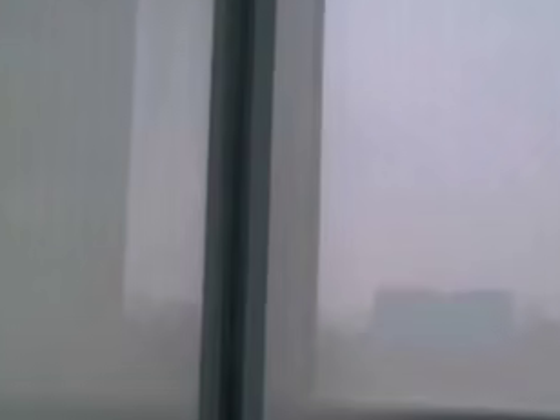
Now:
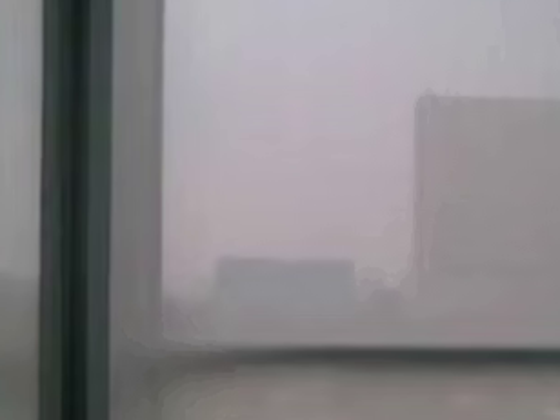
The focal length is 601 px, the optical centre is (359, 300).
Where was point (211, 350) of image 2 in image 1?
[363, 411]
